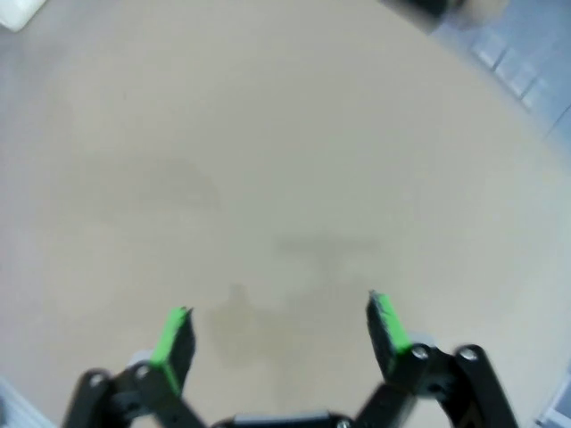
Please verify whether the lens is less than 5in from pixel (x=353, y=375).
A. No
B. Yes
A
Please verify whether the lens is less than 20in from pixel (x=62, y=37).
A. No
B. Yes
B
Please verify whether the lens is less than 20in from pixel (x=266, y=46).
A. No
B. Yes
B
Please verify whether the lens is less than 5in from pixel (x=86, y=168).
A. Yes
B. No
B
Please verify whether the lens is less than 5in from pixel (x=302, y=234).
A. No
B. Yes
A
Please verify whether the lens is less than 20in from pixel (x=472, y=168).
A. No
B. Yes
B
